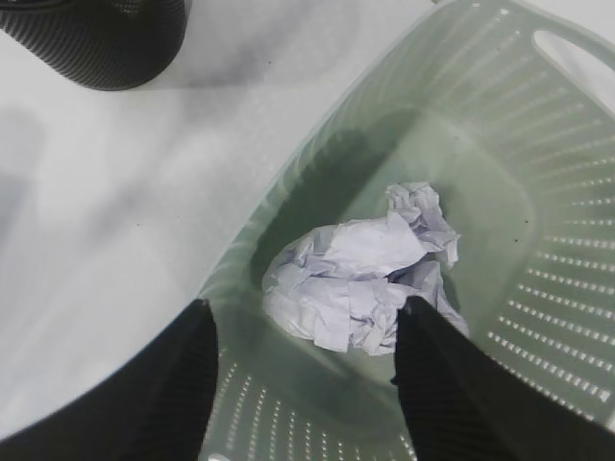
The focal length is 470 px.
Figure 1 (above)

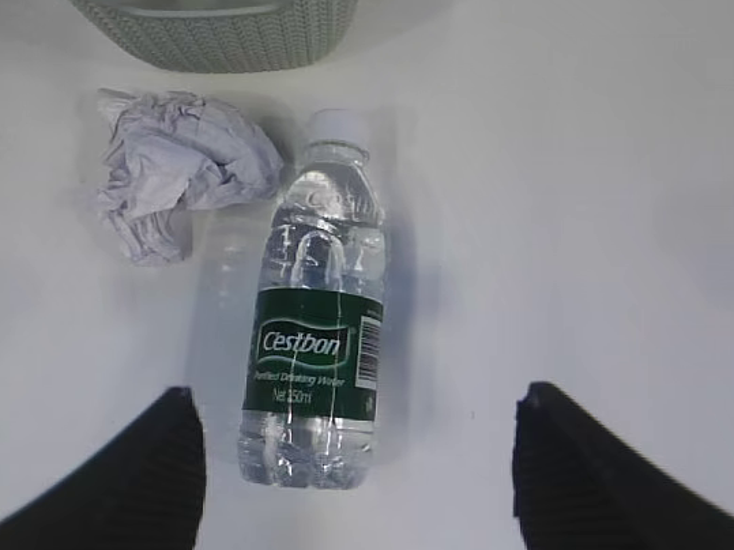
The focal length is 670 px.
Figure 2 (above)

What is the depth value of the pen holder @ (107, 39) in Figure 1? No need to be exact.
19 centimetres
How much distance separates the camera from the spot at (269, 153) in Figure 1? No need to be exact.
26 centimetres
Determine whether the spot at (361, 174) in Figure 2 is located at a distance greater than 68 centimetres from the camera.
no
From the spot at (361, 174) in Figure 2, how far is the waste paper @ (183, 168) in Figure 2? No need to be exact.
8 centimetres
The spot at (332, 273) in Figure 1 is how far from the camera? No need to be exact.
22 centimetres
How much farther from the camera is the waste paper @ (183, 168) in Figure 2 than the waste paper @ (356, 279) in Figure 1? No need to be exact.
9 centimetres
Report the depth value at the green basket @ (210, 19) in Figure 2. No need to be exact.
30 centimetres
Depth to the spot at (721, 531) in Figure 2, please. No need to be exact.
7 centimetres
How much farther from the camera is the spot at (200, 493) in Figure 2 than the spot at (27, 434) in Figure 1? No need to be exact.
5 centimetres
